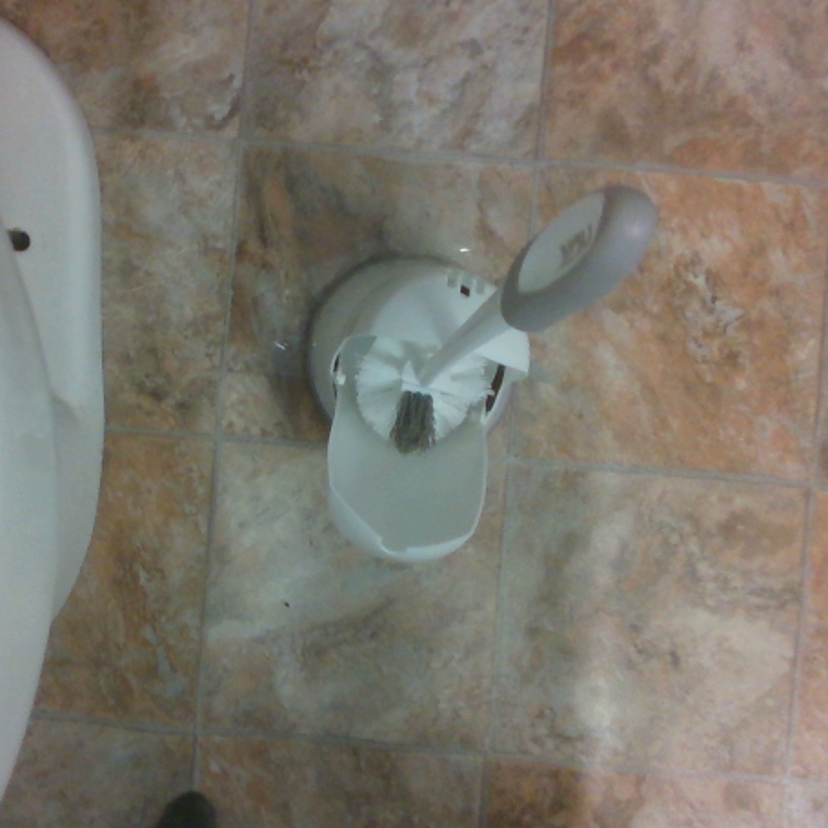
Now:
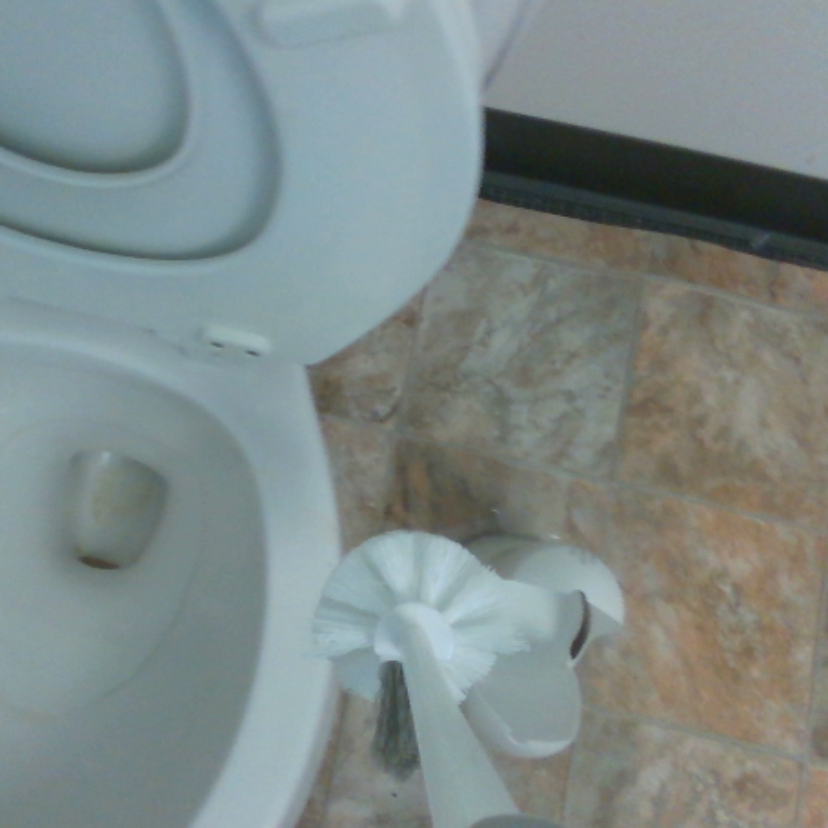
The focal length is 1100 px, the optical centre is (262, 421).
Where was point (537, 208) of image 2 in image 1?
out of view
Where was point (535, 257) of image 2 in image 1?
out of view
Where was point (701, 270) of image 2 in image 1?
out of view
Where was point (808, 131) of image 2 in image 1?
out of view
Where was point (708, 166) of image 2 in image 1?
out of view
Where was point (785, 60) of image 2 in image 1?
out of view
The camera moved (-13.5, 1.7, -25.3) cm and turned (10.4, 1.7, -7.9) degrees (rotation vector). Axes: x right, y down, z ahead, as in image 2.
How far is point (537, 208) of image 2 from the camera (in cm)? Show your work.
Match in image 1: out of view, so can't triangulate
Depth by eye ≈ 104.0 cm
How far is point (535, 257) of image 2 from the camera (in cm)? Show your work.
Match in image 1: out of view, so can't triangulate
Depth by eye ≈ 103.5 cm
